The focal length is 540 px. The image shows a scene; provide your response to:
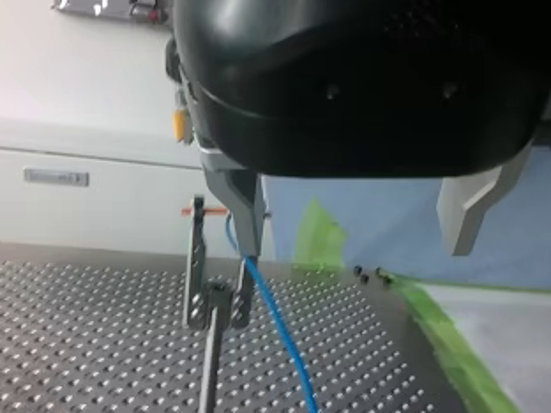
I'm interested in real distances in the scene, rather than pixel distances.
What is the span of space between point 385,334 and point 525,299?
0.26 metres

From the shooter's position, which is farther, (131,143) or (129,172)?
(131,143)

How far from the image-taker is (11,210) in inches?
42.91

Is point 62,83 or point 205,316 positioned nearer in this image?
point 205,316

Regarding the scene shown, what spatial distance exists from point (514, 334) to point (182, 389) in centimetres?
36.5

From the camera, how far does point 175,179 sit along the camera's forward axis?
3.649 ft

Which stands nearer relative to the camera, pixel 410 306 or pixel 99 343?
pixel 99 343

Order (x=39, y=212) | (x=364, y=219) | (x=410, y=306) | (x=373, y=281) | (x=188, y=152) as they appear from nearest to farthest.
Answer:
(x=410, y=306) < (x=373, y=281) < (x=364, y=219) < (x=39, y=212) < (x=188, y=152)

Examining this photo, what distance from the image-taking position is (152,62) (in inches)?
51.29

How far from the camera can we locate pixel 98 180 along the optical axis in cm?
109.7

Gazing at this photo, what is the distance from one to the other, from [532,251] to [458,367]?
18.14 inches

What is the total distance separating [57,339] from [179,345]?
96mm

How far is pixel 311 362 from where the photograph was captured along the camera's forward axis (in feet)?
1.48

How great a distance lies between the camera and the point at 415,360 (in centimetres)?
47.0

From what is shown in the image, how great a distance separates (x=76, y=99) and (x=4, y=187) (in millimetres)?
313

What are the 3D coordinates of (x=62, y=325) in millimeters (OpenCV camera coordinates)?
(-181, 102, 471)

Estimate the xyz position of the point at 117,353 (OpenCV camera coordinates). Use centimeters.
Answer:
(-12.5, 11.7, 43.4)

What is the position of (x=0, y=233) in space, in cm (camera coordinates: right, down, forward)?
(-53.8, 5.5, 109.8)

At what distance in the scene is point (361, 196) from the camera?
0.99 metres

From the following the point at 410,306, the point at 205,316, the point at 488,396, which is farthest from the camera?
the point at 410,306

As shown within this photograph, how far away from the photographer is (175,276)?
60.4 centimetres

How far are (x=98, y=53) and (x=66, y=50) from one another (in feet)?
0.22

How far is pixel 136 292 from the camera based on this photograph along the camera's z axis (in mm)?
551
